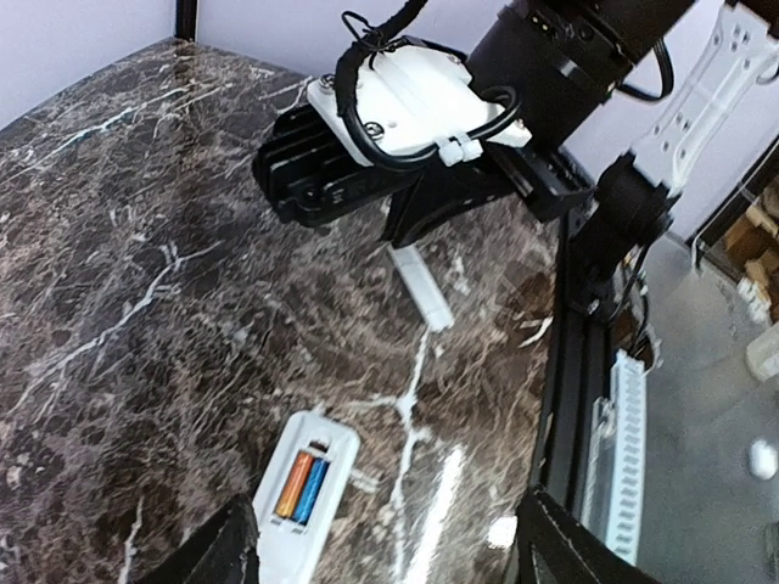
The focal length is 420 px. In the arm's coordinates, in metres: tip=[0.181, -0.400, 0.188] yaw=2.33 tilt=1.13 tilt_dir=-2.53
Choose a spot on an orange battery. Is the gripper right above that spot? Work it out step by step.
Orange battery: pixel (296, 481)
Going straight down, the gripper lands at: (309, 551)
Gap right in the image ≈ -0.010 m
Gap up in the image ≈ 0.044 m
Image right, in the arm's axes = (cos(yaw), sin(yaw)) = (cos(2.33), sin(2.33)) = (-0.688, 0.725)
Image up, in the arm's axes = (-sin(yaw), cos(yaw)) = (-0.725, -0.688)
Move = gap right · image right + gap up · image up = -0.010 · (-0.688, 0.725) + 0.044 · (-0.725, -0.688) = (-0.025, -0.038) m
Target = tip + move = (0.181, -0.400) + (-0.025, -0.038) = (0.156, -0.438) m
Distance to move = √((-0.025)² + (-0.038)²) = 0.045 m
Lined up (within 0.02 m)? 0.045 ≥ 0.02, so no
